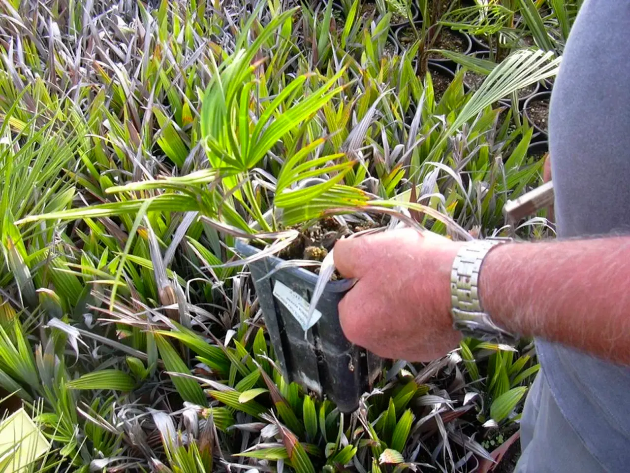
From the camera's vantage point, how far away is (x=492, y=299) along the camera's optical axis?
48 cm

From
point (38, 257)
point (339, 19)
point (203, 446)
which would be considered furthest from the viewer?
point (339, 19)

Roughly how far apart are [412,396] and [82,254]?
0.67m

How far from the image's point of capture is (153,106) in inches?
53.3

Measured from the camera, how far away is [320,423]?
876mm

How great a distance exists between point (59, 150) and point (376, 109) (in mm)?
763

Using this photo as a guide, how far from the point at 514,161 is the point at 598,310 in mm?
1004

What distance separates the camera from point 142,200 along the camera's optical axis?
61 centimetres

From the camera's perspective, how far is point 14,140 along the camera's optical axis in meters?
1.19

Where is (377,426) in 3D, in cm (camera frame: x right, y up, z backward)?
(10, -31, -90)

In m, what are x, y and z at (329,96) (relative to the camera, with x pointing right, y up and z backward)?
(0.02, 0.16, -0.62)

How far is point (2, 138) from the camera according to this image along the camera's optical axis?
1.19m

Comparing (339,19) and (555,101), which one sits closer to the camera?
(555,101)

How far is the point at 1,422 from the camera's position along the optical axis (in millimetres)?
805

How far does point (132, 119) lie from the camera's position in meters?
1.41

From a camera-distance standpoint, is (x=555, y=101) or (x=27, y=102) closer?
(x=555, y=101)

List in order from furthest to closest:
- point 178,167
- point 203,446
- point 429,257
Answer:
point 178,167
point 203,446
point 429,257

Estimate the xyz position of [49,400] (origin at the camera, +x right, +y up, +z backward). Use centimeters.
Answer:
(-44, -27, -89)

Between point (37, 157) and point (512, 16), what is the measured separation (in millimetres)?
1441

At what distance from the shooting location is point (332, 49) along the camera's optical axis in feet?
5.11

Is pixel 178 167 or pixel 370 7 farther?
pixel 370 7

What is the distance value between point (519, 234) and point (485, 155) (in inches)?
8.3

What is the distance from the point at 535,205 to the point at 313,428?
0.50 m
